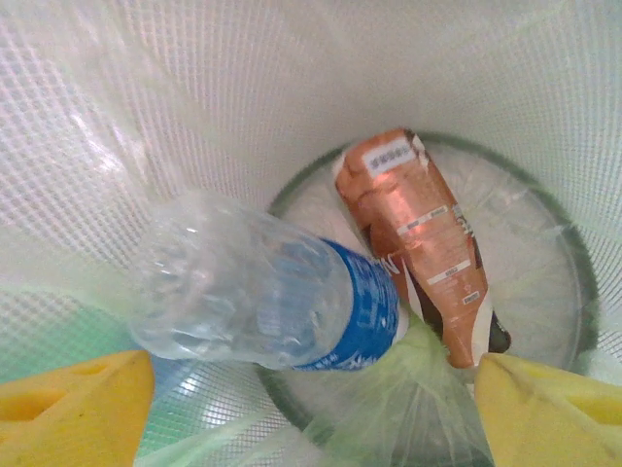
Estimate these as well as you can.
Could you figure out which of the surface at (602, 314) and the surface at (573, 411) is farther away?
surface at (602, 314)
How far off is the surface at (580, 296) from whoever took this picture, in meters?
0.220
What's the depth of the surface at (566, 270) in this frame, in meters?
0.224
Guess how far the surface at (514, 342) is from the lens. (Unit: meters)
0.230
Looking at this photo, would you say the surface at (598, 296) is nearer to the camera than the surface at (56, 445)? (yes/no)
No.
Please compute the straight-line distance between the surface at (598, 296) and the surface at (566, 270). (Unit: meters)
0.021
